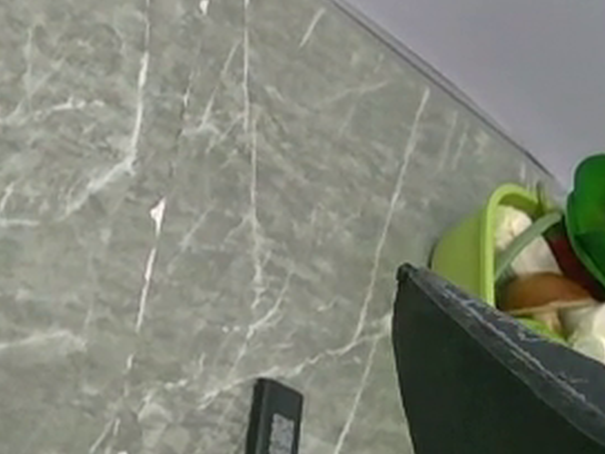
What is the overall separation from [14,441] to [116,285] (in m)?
0.120

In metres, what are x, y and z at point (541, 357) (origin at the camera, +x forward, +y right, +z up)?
(0.109, 0.028, -0.015)

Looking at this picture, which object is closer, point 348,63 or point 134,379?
point 134,379

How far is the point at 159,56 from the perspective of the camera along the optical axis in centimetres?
63.1

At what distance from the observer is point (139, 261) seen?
1.840ft

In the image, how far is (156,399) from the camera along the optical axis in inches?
21.21

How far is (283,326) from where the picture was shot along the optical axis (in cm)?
63.9

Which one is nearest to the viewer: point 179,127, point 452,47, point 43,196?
point 43,196

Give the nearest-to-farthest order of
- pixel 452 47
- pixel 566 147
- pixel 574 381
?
pixel 574 381
pixel 452 47
pixel 566 147

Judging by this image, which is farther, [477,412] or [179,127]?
[179,127]

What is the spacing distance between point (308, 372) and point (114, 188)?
0.649 ft

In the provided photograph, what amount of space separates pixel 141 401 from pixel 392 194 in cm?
34.2

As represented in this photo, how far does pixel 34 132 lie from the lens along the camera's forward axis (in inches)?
20.92

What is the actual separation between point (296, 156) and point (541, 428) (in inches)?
24.36

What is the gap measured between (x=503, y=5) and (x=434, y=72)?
0.101m

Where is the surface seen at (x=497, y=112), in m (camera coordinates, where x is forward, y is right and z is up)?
(0.957, 0.203, 0.122)

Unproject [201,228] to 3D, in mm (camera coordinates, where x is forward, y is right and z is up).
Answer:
(610, -72, -1)

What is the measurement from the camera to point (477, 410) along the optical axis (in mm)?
114

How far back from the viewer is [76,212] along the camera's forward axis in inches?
21.13

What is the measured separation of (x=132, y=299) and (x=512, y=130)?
56.1 centimetres

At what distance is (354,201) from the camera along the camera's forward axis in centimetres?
74.6

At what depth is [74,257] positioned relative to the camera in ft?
1.726

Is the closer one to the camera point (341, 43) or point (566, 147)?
point (341, 43)
